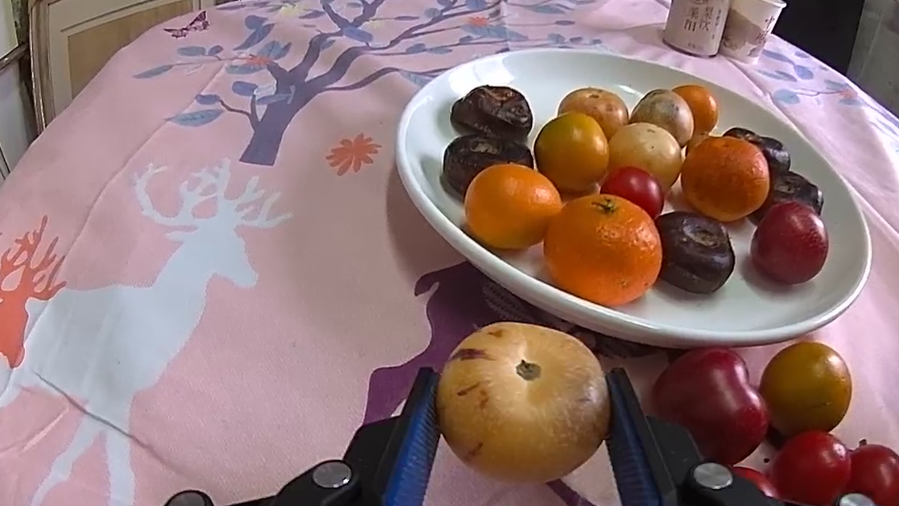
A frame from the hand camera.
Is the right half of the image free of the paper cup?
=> no
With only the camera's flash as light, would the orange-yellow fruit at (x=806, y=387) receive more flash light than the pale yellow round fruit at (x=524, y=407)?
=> no
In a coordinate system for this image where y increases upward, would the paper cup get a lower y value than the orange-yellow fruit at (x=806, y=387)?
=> no
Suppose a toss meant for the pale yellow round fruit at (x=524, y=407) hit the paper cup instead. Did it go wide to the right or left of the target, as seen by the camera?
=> right
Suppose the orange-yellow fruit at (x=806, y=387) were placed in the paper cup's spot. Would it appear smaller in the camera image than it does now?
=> yes
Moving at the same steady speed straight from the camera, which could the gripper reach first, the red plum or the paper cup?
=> the red plum
